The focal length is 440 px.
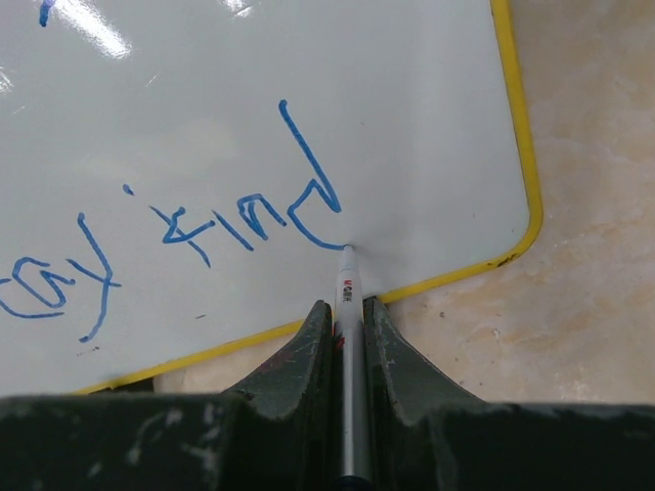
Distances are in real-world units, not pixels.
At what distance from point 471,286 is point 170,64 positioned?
180 mm

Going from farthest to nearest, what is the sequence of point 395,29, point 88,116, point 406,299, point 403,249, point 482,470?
1. point 406,299
2. point 403,249
3. point 88,116
4. point 395,29
5. point 482,470

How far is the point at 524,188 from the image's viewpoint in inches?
7.25

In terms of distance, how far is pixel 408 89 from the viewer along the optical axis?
162 mm

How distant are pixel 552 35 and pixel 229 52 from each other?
218 mm

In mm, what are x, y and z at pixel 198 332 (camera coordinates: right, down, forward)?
(-67, 46, 239)

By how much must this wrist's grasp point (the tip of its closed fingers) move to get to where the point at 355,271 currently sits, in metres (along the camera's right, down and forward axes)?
(0.002, -0.011, 0.024)

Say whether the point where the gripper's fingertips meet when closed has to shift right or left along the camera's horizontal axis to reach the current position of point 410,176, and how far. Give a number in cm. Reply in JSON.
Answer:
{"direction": "right", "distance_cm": 2.6}

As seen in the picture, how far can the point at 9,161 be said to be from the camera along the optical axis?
0.185 metres

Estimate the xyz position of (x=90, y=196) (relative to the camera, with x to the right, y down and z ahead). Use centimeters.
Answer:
(-9.9, -2.0, 19.4)

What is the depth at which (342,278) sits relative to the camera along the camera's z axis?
16.1 centimetres

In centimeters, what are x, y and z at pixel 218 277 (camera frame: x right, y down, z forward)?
(-5.1, 1.6, 21.7)

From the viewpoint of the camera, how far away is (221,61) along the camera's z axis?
6.29 inches

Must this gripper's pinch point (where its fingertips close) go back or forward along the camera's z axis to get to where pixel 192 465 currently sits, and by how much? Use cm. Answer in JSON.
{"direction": "back", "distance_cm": 11.7}

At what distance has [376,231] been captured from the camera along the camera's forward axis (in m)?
0.199

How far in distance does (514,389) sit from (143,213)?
0.649 feet

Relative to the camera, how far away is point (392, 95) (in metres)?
0.164

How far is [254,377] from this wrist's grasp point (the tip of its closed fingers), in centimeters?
6.5

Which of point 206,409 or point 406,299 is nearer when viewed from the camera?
point 206,409

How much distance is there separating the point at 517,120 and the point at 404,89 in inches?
1.83

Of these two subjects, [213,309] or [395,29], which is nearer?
[395,29]

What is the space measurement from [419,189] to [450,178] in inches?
0.55

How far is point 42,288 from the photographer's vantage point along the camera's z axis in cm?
22.4

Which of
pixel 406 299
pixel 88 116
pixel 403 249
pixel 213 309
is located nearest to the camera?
pixel 88 116

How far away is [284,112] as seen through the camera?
0.557 feet

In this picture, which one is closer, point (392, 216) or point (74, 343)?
point (392, 216)

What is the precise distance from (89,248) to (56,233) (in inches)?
0.55
